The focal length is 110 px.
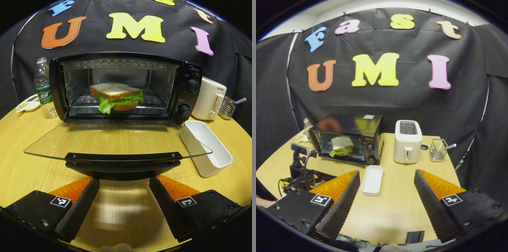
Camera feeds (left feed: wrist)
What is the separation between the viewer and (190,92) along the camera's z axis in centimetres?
21.1

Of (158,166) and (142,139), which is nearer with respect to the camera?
(158,166)

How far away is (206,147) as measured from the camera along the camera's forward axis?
6.64 inches

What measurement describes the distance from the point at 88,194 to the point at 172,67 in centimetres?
28.9

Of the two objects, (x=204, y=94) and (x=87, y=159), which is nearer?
(x=87, y=159)

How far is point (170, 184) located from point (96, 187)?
0.09 meters

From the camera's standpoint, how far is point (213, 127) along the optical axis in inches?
11.50

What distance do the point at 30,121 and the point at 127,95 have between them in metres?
0.34

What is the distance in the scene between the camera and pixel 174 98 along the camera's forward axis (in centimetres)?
22.7

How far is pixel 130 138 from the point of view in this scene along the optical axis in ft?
0.80

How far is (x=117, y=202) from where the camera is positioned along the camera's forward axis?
12.6cm

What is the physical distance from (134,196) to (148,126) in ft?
0.63

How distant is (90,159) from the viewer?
0.10 metres

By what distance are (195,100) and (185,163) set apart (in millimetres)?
165

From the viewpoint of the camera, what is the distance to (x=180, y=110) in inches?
9.33

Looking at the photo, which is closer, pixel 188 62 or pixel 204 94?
pixel 188 62

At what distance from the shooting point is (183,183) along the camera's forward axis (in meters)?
0.15

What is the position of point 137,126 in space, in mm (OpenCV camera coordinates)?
(29, 0, 280)

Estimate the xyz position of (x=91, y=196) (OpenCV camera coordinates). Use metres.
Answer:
(-0.039, 0.090, 0.099)

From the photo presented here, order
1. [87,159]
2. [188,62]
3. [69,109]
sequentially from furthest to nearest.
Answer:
[69,109]
[188,62]
[87,159]

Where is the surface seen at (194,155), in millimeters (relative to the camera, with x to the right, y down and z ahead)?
(137, 64, 186)

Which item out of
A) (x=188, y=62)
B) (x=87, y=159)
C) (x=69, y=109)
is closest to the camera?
(x=87, y=159)

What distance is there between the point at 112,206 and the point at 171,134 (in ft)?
0.71
